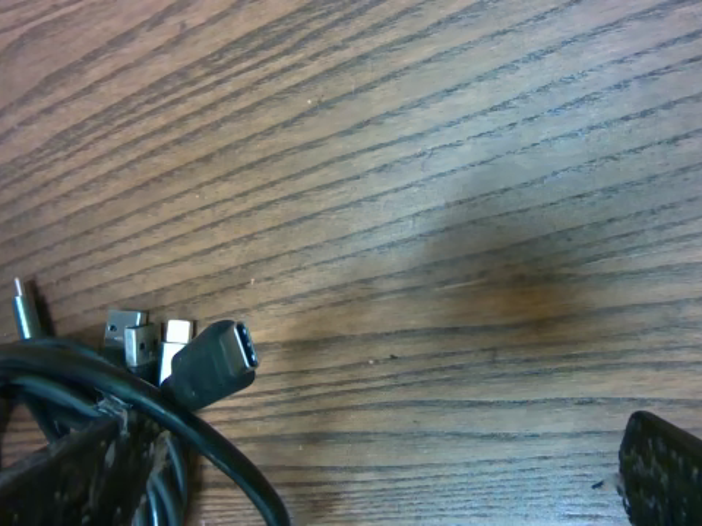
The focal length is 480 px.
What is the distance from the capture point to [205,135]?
0.162 meters

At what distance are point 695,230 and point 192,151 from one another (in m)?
0.153

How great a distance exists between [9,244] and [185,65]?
3.90 inches

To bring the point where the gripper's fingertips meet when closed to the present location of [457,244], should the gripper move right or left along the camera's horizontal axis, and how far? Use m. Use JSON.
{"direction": "right", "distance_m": 0.023}

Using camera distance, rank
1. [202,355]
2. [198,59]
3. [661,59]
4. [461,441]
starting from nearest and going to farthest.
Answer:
[202,355] → [661,59] → [461,441] → [198,59]

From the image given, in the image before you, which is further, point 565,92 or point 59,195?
point 59,195

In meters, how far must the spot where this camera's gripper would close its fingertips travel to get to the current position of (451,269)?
0.058

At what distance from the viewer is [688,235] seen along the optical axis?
116 millimetres

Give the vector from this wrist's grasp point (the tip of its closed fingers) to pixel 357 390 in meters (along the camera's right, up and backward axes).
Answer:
(-0.006, -0.005, -0.054)

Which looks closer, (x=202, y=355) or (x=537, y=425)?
(x=202, y=355)

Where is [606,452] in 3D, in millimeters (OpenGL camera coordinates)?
(71, -53, -125)

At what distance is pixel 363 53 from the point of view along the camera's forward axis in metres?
0.143

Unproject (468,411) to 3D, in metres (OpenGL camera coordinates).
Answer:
(0.035, -0.044, -0.137)

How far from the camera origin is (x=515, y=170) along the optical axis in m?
0.130

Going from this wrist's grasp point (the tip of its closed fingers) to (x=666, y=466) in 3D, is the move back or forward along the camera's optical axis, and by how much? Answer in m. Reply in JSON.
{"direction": "back", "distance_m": 0.019}

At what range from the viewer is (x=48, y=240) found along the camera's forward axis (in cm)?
18.5

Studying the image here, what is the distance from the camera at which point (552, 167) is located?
0.127m

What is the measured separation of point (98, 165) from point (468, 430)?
0.155 meters

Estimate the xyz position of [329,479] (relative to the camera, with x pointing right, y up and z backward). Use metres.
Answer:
(-0.006, -0.069, -0.153)

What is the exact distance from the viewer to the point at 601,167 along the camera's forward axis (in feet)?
0.401

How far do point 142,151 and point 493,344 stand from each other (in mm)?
133

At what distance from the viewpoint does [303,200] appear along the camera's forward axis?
0.151 m

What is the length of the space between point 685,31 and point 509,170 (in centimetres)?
5.6

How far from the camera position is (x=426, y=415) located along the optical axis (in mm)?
142

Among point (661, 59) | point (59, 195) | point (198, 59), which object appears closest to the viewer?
point (661, 59)

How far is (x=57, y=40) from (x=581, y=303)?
20.0cm

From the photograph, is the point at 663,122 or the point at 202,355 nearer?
the point at 202,355
